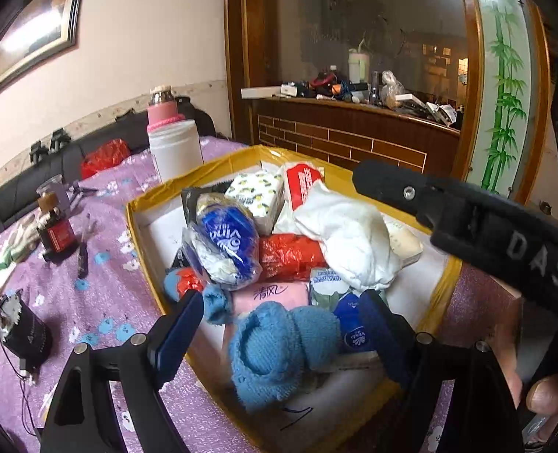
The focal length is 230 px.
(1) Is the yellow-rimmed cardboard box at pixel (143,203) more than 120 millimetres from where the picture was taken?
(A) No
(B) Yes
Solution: (B) Yes
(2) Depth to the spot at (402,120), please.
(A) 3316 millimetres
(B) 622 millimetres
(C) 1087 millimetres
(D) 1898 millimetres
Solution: (B) 622 millimetres
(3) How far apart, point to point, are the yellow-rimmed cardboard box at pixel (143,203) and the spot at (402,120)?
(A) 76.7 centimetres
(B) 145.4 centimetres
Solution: (A) 76.7 centimetres
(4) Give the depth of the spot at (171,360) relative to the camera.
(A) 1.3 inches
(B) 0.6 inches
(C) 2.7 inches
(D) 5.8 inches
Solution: (C) 2.7 inches
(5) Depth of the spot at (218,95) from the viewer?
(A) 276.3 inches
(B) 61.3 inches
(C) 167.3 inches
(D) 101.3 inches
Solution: (B) 61.3 inches
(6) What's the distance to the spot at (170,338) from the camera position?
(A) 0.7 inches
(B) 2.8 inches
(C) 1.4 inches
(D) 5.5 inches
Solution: (B) 2.8 inches
